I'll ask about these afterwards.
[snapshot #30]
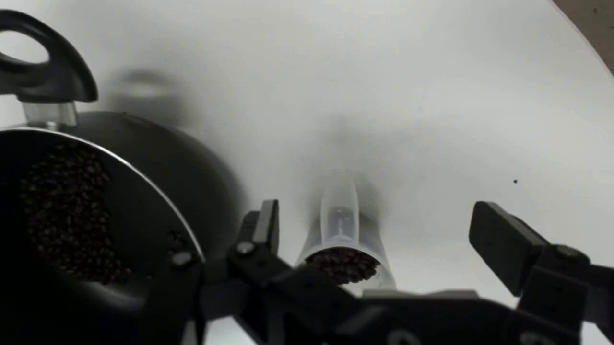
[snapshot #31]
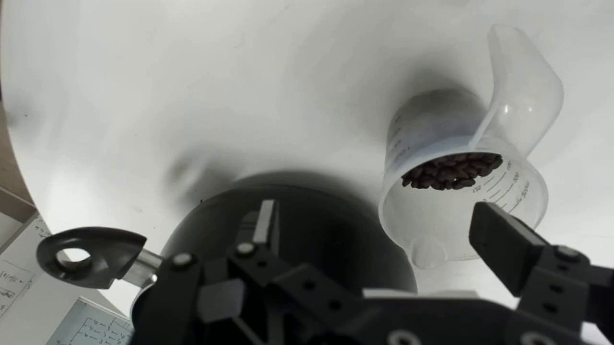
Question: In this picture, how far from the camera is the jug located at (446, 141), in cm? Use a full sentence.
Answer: The photo places the jug located at (446, 141) at a depth of 18.0 centimetres.

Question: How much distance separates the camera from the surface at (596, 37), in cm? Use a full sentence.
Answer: The distance between the lens and the surface at (596, 37) is 20.8 centimetres.

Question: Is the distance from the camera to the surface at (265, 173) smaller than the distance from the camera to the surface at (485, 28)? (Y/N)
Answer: N.

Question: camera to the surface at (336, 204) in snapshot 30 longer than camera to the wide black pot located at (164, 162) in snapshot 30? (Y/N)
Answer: Y.

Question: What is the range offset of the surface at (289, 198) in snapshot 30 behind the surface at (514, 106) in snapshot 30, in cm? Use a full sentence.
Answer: The range offset of the surface at (289, 198) in snapshot 30 beyond the surface at (514, 106) in snapshot 30 is 5.5 centimetres.

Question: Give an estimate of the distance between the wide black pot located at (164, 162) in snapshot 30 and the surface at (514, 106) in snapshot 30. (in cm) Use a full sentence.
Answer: The real-world distance between the wide black pot located at (164, 162) in snapshot 30 and the surface at (514, 106) in snapshot 30 is approximately 28.8 centimetres.

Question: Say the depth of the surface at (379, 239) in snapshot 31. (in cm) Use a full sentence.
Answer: The estimated depth of the surface at (379, 239) in snapshot 31 from the camera is 29.1 centimetres.

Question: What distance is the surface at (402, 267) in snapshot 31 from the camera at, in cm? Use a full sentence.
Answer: The distance from the camera to the surface at (402, 267) in snapshot 31 comes out to 29.2 centimetres.

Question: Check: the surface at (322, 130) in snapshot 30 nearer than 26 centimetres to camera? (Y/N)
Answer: N.

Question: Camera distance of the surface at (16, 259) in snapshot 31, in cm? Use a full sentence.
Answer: Measured from the camera, the surface at (16, 259) in snapshot 31 is 148.1 centimetres away.

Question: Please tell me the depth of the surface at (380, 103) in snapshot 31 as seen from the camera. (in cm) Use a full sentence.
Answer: From the lens, the surface at (380, 103) in snapshot 31 is about 25.5 centimetres away.

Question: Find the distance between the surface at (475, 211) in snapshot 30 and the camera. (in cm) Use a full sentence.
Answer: The surface at (475, 211) in snapshot 30 appears at a camera distance of 15.9 centimetres.

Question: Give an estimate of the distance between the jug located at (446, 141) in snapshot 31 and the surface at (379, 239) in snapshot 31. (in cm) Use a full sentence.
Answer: The straight-line distance between the jug located at (446, 141) in snapshot 31 and the surface at (379, 239) in snapshot 31 is 13.2 centimetres.

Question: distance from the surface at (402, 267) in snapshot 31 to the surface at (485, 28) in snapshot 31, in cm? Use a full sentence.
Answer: The Euclidean distance from the surface at (402, 267) in snapshot 31 to the surface at (485, 28) in snapshot 31 measures 18.6 centimetres.

